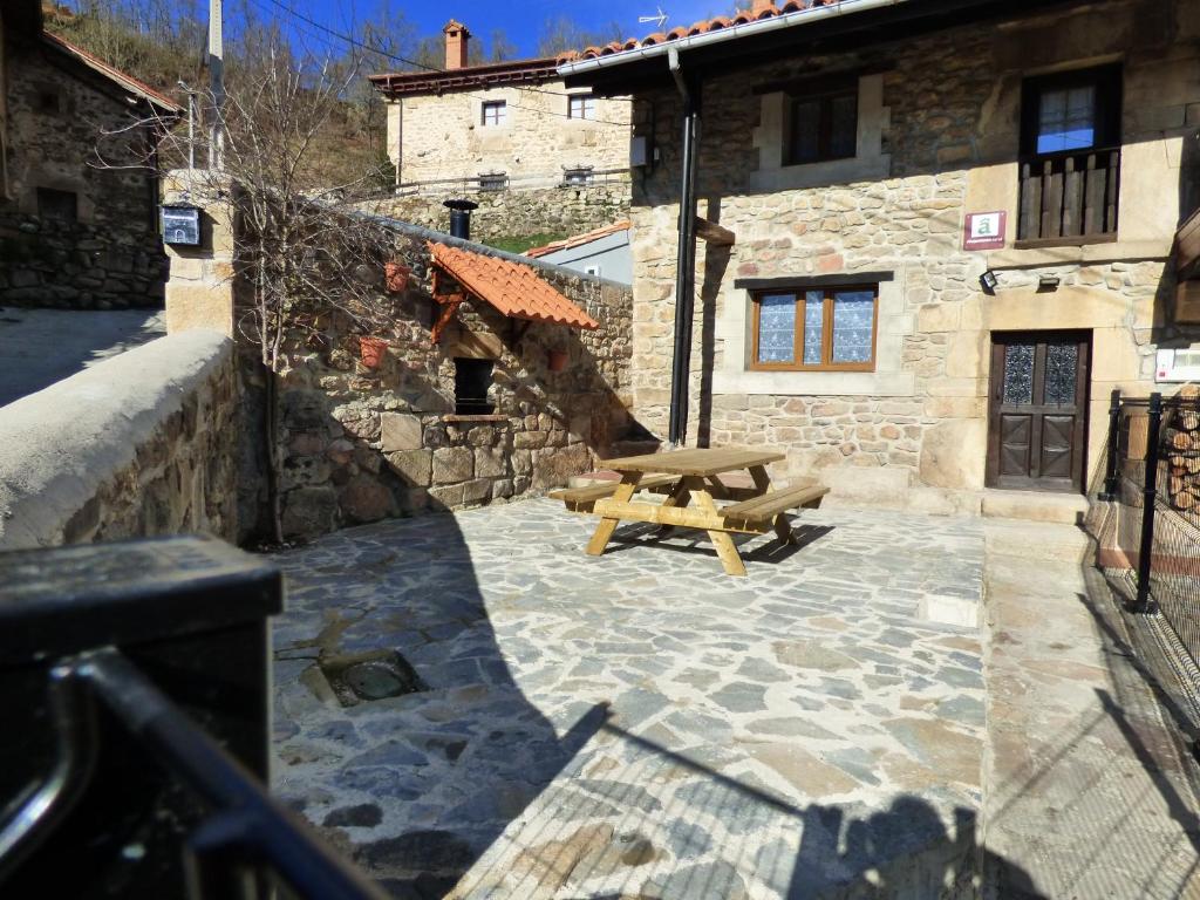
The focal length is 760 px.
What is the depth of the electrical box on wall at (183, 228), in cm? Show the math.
Opposite edges: (181, 205), (181, 246)
Real span ≈ 26.2 cm
Span in pixels = 246 − 205 = 41 px
Distance from the camera = focal length × real span / span in pixels = 760 × 26.2 / 41 = 485.7 cm
